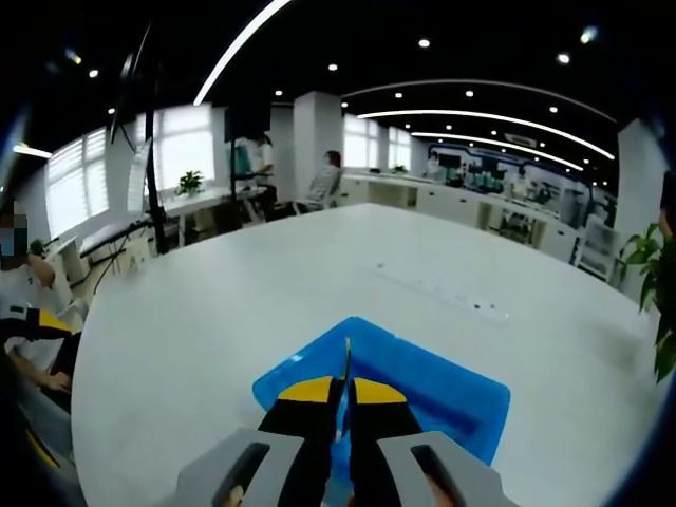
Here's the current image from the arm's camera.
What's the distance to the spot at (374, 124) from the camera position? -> Its depth is about 513.4 centimeters.
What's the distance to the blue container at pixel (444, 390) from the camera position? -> Its depth is about 16.0 centimeters.
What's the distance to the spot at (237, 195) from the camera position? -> Its depth is about 182.1 centimeters.
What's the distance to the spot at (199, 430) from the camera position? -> Its depth is about 13.2 centimeters.
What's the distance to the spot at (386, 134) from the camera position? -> Its depth is about 534.8 centimeters.
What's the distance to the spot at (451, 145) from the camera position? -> Its depth is about 477.6 centimeters.
